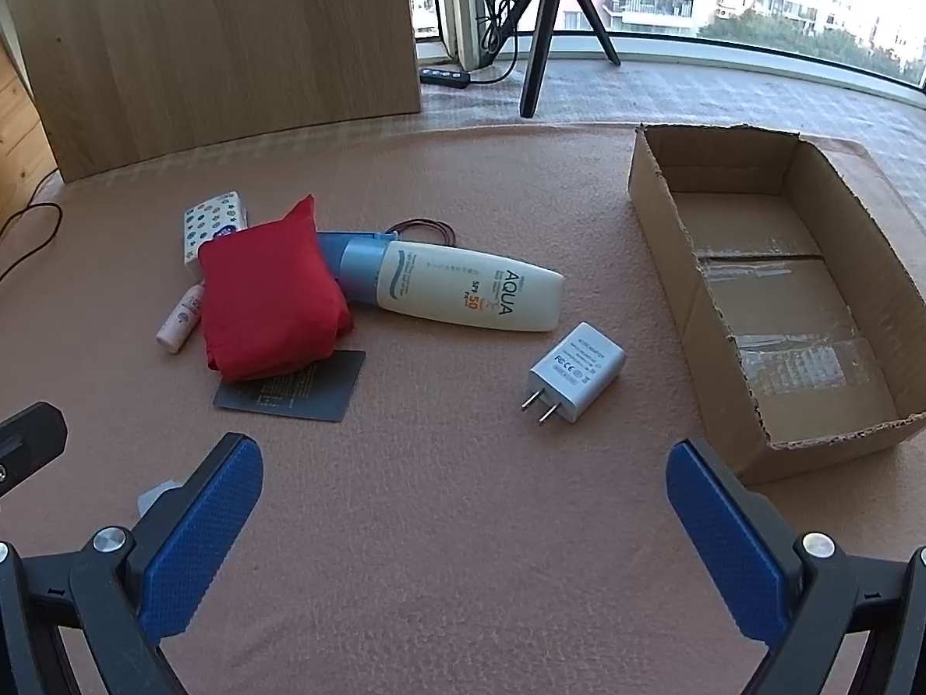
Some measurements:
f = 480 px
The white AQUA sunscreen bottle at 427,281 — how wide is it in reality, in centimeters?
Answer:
About 4.7 cm, judging by the image.
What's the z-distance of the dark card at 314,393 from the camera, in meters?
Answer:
That's 0.286 m.
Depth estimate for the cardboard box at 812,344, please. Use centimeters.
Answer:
About 26.7 cm.
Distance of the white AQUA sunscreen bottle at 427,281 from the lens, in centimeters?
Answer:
About 30.0 cm.
